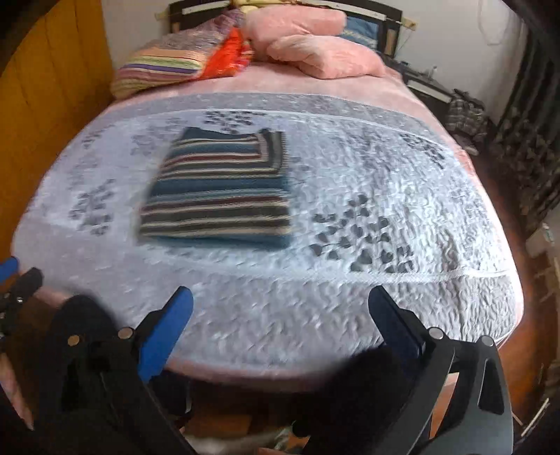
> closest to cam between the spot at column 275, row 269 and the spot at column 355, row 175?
the spot at column 275, row 269
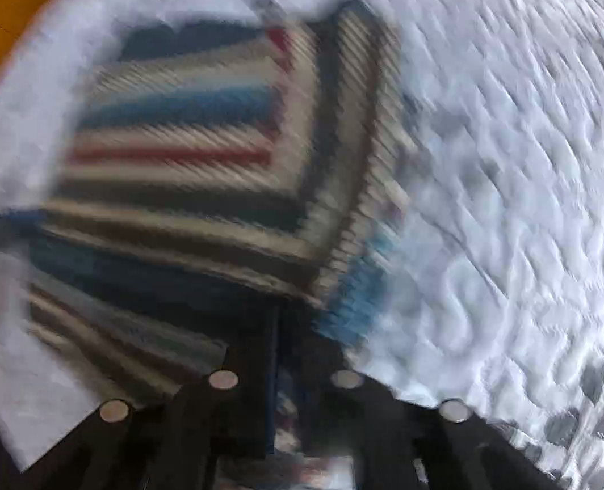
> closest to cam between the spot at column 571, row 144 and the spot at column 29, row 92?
the spot at column 571, row 144
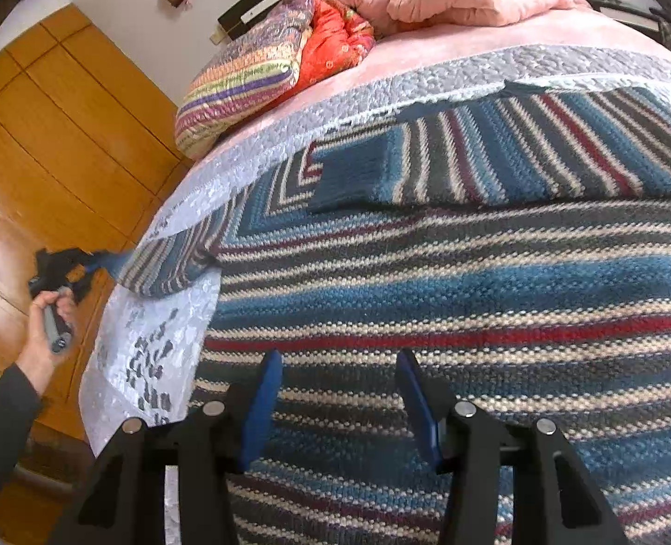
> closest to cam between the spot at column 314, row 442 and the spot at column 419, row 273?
the spot at column 314, row 442
